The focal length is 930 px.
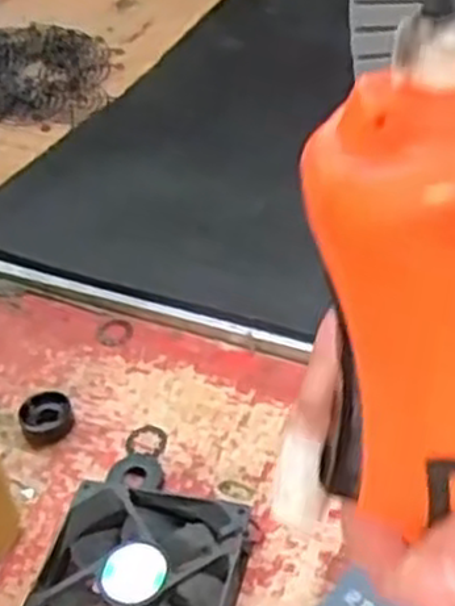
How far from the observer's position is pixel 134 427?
0.56m

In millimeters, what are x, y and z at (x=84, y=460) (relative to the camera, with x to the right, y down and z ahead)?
(-80, 89, 541)

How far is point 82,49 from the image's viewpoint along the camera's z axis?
0.94 metres

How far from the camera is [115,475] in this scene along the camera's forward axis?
529mm

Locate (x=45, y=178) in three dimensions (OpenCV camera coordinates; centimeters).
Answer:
(-14.5, -10.0, 74.6)

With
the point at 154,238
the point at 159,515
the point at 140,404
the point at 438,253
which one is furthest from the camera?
the point at 154,238

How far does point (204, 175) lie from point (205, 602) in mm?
369

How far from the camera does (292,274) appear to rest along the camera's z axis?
62.2 cm

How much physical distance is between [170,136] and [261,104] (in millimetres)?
97

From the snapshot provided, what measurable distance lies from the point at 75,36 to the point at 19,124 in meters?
0.16

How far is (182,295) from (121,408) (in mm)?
89

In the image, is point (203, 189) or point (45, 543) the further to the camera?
point (203, 189)

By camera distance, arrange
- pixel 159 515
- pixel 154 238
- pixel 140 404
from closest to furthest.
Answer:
pixel 159 515
pixel 140 404
pixel 154 238

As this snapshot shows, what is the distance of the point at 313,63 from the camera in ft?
2.83

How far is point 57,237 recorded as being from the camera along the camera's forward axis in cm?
67.2

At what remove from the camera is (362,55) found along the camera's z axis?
0.60 m

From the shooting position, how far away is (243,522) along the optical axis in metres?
0.47

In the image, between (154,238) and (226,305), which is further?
(154,238)

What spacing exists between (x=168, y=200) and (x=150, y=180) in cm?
3.0

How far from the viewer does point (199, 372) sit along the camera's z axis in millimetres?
580

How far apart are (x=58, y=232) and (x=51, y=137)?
0.17m

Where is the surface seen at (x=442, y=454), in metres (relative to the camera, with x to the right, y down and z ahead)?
(0.041, 0.029, 0.179)

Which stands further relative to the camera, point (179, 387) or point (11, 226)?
point (11, 226)
